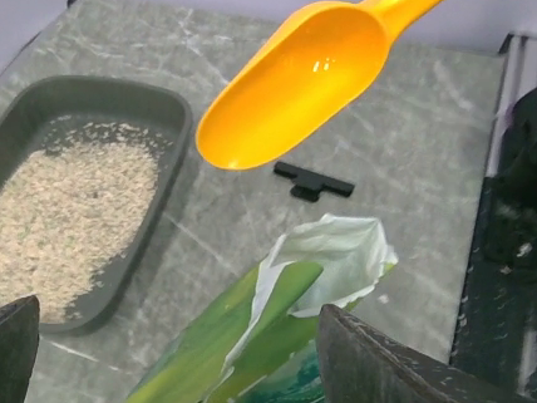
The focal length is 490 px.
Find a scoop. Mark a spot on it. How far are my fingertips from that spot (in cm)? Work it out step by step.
Where the fingertips would meet: pixel (177, 314), depth: about 14.9 cm
Scoop: pixel (321, 58), depth: about 28.0 cm
Ahead = object depth - fingertip depth = 28.0 - 14.9 = 13.1 cm
Right of the fingertips: about 7.8 cm
Down from the fingertips: about -13.1 cm
Distance = sqrt(ahead^2 + right^2 + down^2) = sqrt(13.1^2 + 7.8^2 + (-13.1)^2) = 20.1 cm
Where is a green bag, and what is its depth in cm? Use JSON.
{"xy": [232, 396], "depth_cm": 28.4}
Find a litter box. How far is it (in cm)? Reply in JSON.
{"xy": [60, 102], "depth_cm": 69.5}
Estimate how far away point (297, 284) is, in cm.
23.1
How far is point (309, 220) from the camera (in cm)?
58.1
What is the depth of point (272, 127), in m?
0.299
